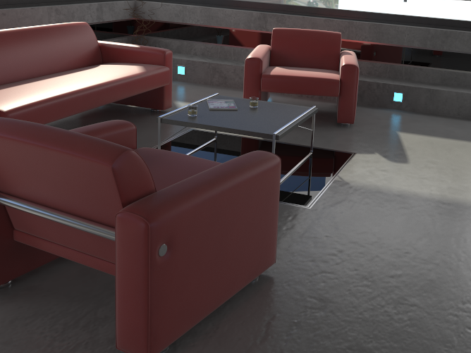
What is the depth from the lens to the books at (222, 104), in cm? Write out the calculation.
Opposite edges: (207, 104), (236, 104)
Real size across the view ≈ 24.2 cm
Size in the image = 236 - 207 = 29 px
Focal length ≈ 630 px
Distance from the camera = focal length * real size / size in the image = 630 * 24.2 / 29 = 525.7 cm
